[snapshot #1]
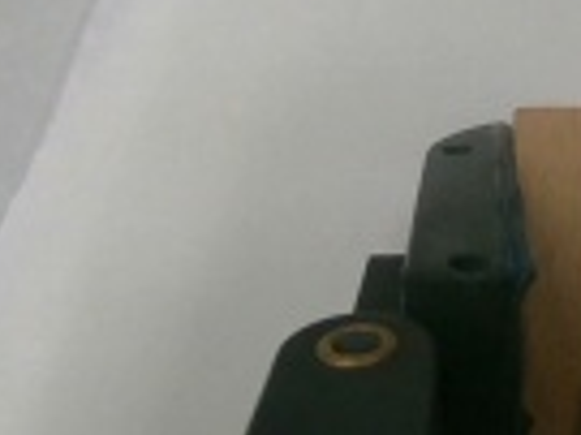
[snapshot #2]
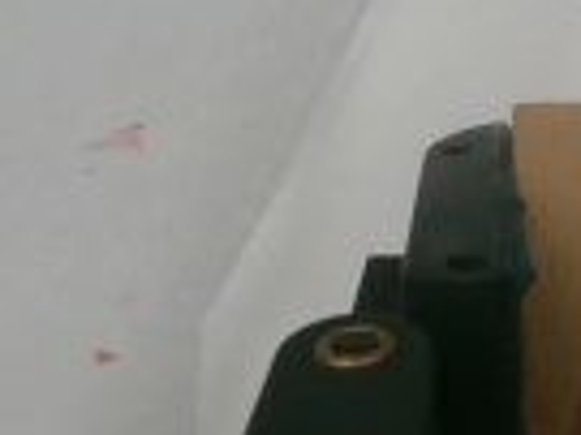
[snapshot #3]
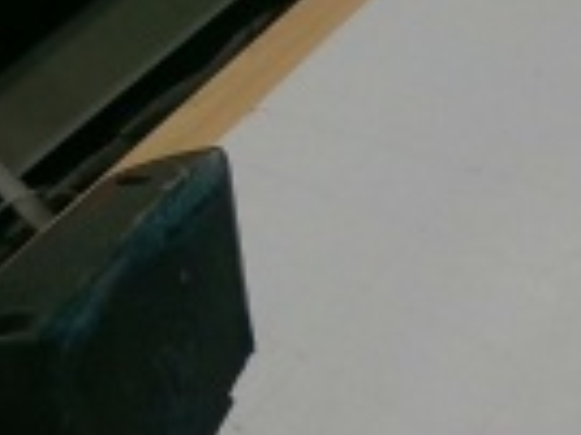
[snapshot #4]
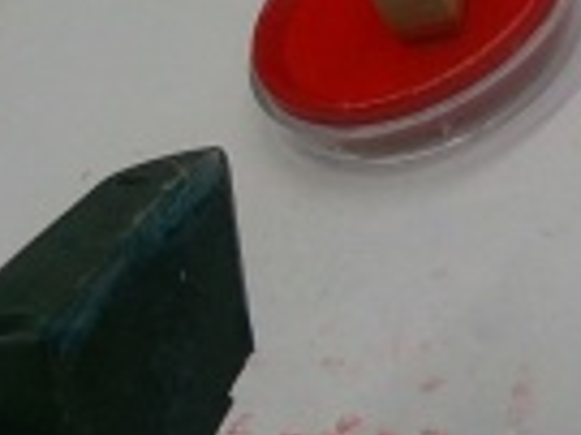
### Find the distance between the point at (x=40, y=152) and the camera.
27.6 centimeters

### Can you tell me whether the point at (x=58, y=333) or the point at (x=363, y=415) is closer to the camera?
the point at (x=58, y=333)

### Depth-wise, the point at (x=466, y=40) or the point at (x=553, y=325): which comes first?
the point at (x=553, y=325)

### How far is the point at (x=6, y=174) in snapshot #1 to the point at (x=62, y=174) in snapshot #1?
0.8 centimeters

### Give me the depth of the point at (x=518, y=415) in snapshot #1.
8.0 centimeters

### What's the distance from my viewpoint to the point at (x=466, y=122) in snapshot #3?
35.6 centimeters

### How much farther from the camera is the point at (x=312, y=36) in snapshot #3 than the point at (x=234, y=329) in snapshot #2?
32.7 centimeters

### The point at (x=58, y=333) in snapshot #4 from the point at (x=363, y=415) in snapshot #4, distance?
9.9 centimeters

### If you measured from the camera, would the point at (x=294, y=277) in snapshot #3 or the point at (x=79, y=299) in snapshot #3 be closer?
the point at (x=79, y=299) in snapshot #3

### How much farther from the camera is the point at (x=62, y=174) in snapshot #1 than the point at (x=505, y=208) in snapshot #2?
5.1 centimeters

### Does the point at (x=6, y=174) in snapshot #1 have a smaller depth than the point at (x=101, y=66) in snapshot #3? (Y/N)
Y

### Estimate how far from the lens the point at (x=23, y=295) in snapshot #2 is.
19.2 centimeters

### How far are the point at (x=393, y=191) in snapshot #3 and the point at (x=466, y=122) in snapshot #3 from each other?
4.0 centimeters

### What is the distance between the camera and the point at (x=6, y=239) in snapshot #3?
174.3 centimeters

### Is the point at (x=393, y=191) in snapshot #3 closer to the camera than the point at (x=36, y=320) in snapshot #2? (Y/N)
N

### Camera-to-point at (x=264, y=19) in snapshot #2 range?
19.7 centimeters

